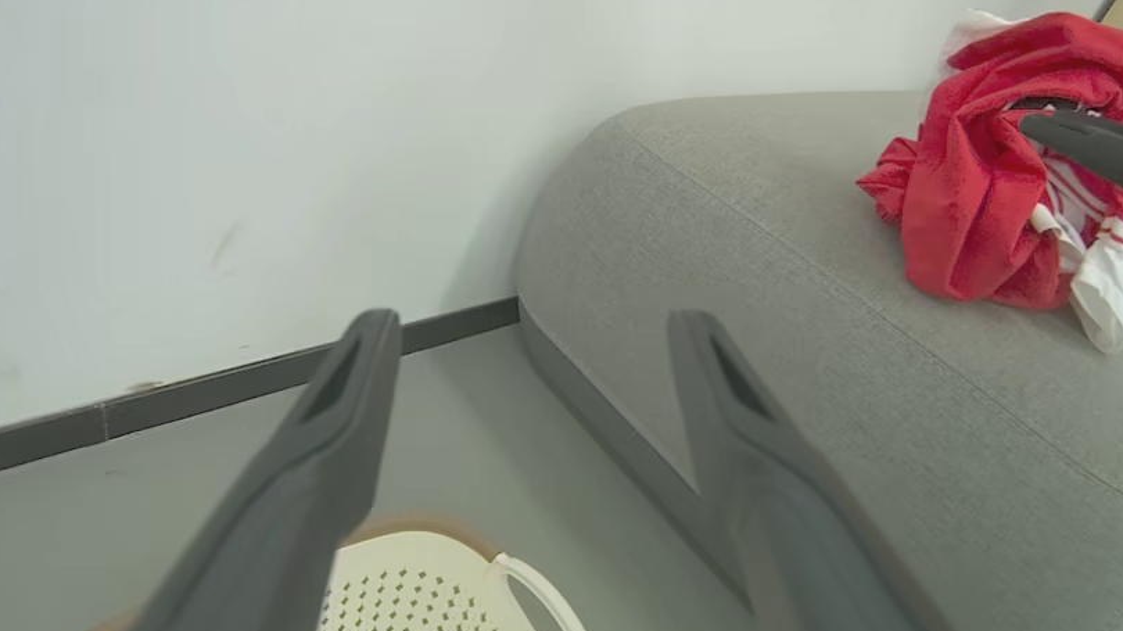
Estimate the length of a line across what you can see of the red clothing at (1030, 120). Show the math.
Real size: about 18.4 cm
Endpoints: (932, 293), (1088, 20)
Apparent size = sqrt((1088 - 932)^2 + (293 - 20)^2) = 314 px
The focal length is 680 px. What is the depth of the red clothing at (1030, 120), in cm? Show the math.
Depth = focal length * real size / apparent size = 680 * 18.4 / 314 = 39.8 cm
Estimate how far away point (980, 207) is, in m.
0.429
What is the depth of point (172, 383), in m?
0.582
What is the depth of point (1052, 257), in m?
0.417
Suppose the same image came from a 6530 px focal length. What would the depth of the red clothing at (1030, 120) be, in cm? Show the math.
Depth = focal length * real size / apparent size = 6530 * 18.4 / 314 = 382.6 cm
